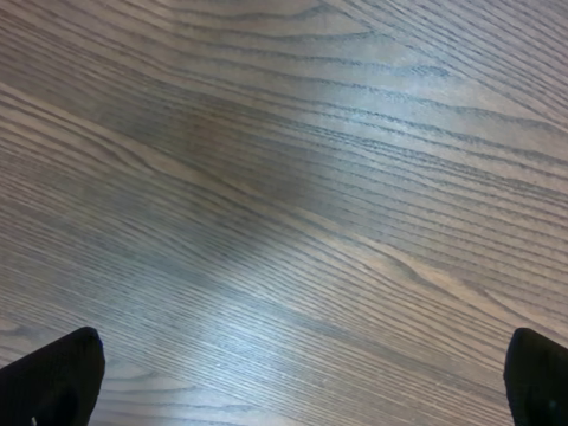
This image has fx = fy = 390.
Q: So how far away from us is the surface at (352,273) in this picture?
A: Roughly 27.5 centimeters
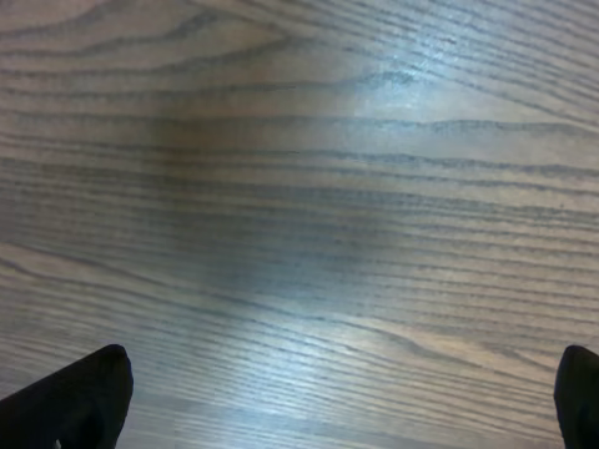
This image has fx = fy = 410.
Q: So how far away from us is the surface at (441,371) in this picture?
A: Roughly 22.0 centimeters
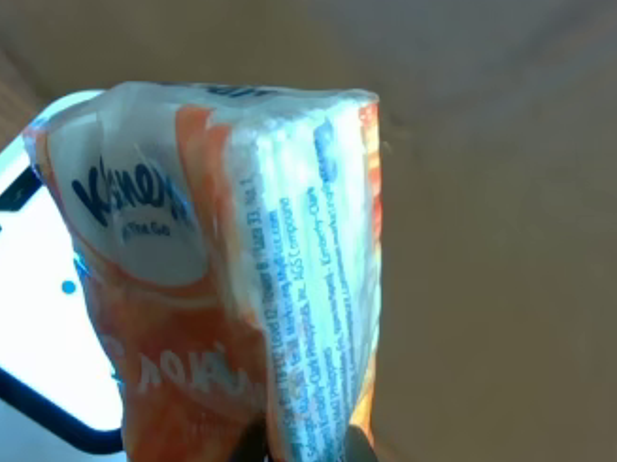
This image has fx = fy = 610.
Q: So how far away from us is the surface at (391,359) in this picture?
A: Roughly 31.1 centimeters
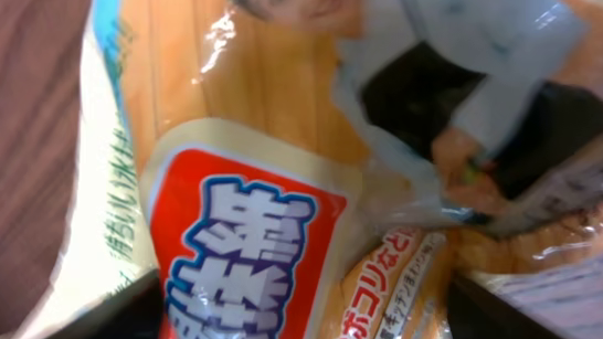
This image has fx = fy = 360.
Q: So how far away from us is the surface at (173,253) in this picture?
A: Roughly 7.0 centimeters
